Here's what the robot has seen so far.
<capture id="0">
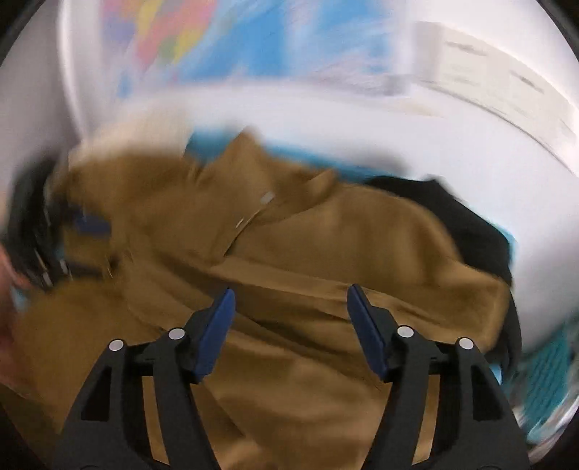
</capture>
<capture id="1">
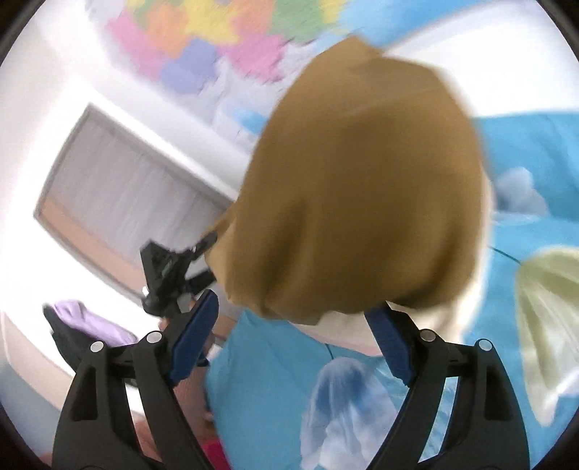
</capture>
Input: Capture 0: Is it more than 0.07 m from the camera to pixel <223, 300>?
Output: Yes
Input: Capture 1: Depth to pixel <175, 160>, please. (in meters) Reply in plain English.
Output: The camera is 1.136 m from pixel <175, 160>.
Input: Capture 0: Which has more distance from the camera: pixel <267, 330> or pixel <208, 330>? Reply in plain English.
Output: Pixel <267, 330>.
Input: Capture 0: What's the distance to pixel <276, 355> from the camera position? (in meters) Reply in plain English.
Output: It's roughly 0.177 m from the lens.
